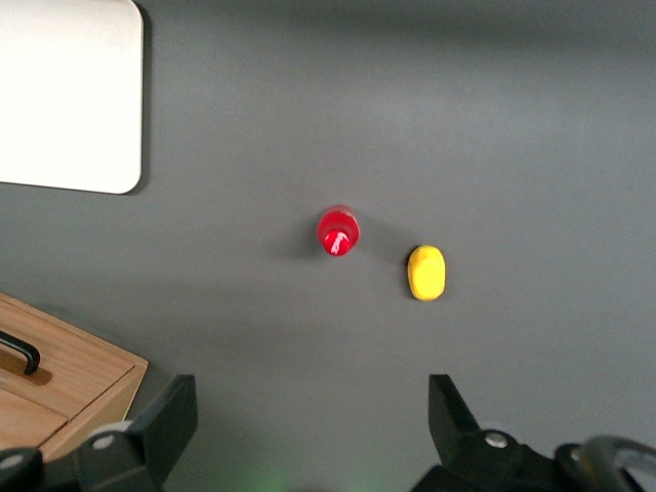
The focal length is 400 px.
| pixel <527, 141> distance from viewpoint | 55 centimetres |
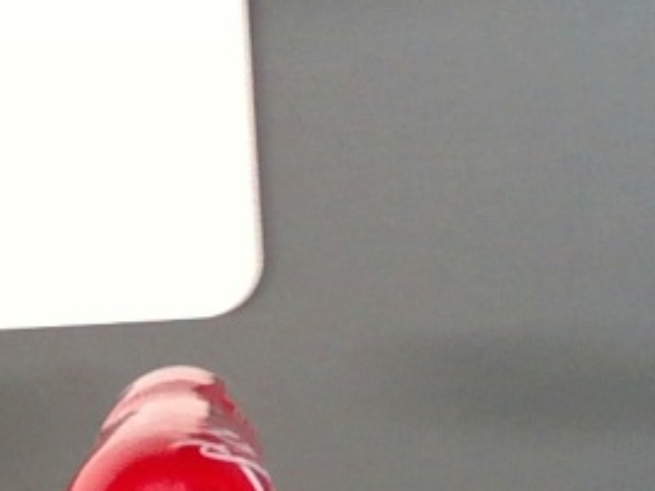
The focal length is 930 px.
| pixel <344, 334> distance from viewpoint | 56 centimetres |
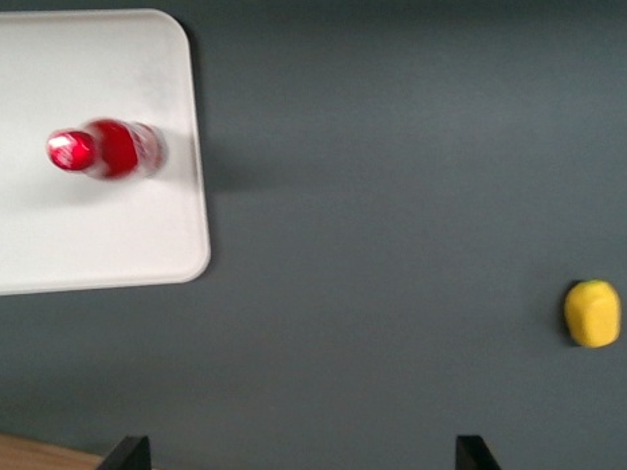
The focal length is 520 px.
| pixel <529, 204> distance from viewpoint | 57 centimetres |
